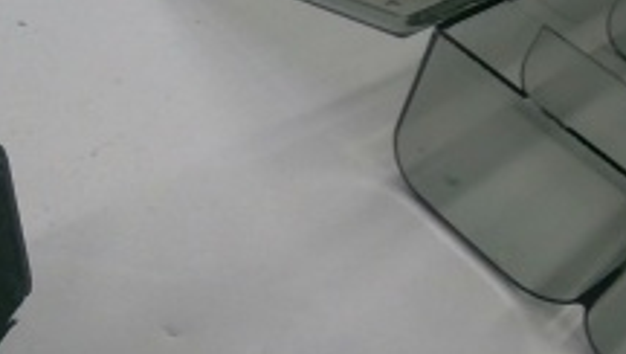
Can you see the box wall? yep
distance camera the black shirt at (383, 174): can't see any black shirt
Is the camera closer to pixel (256, 68) than to pixel (184, 190)? nope
How far are pixel (137, 175) and pixel (511, 68) from each other? 4.5 in
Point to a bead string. not in view
